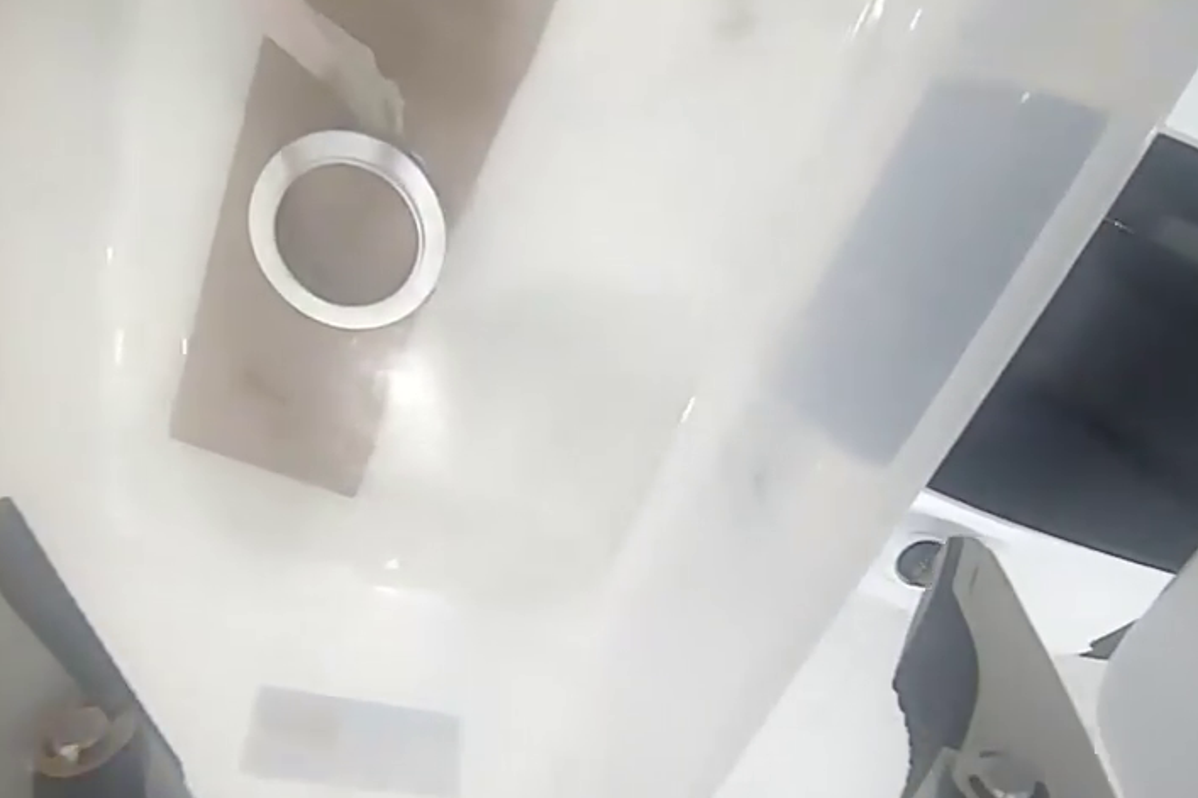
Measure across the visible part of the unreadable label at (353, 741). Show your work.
Real size ≈ 2.6 cm
Opposite edges: (348, 789), (358, 699)
Apparent size = sqrt((358 - 348)^2 + (789 - 699)^2) = 91 px
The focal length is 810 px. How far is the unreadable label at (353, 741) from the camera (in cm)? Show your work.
Depth = focal length * real size / apparent size = 810 * 2.6 / 91 = 23.1 cm
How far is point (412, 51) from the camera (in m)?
0.20
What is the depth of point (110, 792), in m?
0.08
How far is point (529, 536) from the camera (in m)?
0.28
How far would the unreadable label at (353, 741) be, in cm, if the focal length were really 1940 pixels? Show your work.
Depth = focal length * real size / apparent size = 1940 * 2.6 / 91 = 55.4 cm
